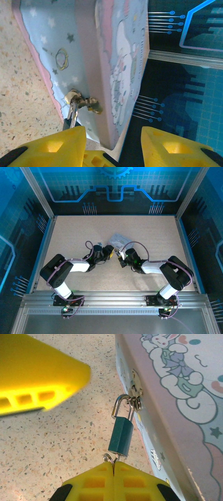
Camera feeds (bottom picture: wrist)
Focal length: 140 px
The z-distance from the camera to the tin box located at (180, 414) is 2.8 in.
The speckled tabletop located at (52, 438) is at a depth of 5.9 in.
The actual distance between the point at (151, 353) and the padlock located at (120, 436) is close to 2.3 in.
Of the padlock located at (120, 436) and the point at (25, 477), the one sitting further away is the point at (25, 477).
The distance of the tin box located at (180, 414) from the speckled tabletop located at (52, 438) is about 5.1 in.
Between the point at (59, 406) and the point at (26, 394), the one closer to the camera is the point at (26, 394).
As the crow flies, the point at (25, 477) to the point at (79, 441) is 2.4 in.
